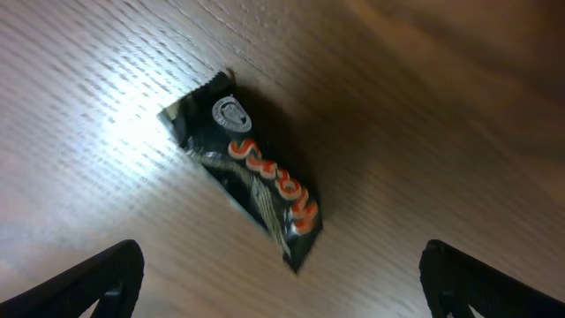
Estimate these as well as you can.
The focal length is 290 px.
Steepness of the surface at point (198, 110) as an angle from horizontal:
53 degrees
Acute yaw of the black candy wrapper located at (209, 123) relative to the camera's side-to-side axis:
51 degrees
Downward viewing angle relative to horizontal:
66 degrees
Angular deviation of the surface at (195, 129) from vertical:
58 degrees
